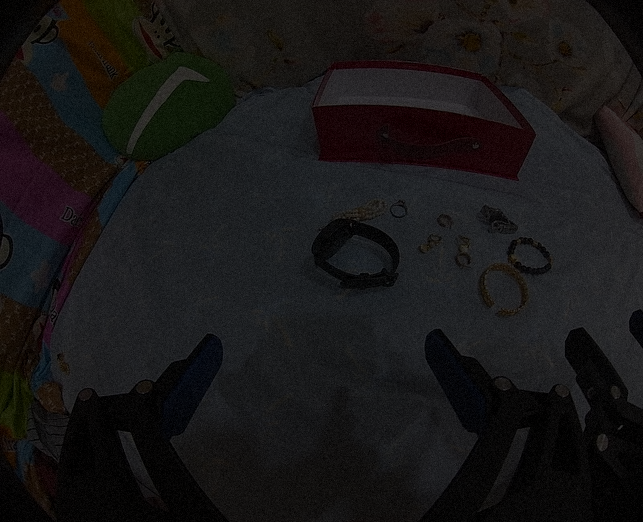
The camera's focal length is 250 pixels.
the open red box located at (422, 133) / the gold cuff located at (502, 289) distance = 21.8 centimetres
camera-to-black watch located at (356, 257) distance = 25.1 centimetres
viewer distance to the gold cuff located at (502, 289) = 20.5 centimetres
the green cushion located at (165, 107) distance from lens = 42.0 centimetres
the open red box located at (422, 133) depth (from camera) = 27.7 centimetres
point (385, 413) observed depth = 16.8 centimetres
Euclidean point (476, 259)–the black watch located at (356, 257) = 13.3 centimetres
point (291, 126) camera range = 43.3 centimetres
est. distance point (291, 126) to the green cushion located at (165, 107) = 33.5 centimetres
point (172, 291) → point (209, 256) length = 6.4 centimetres
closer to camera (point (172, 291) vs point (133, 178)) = Point (172, 291)
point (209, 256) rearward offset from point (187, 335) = 5.3 centimetres
